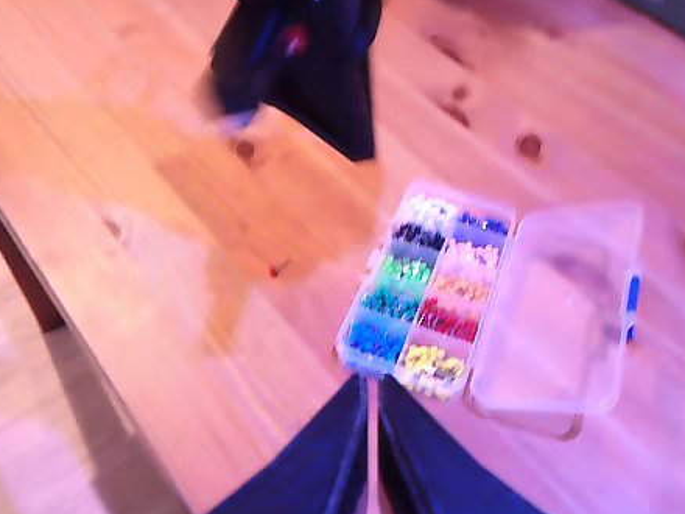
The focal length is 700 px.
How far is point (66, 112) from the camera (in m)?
0.463
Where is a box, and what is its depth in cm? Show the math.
Position in the image: (553, 313)
Endpoints: (360, 287), (636, 315)
Span in the image = sqrt((636 - 360)**2 + (315 - 287)**2) = 277 px
Real span ~ 13.3 cm
Distance from the camera = focal length * real span / span in the image = 700 * 13.3 / 277 = 33.6 cm
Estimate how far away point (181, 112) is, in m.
0.467
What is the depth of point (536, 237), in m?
0.407
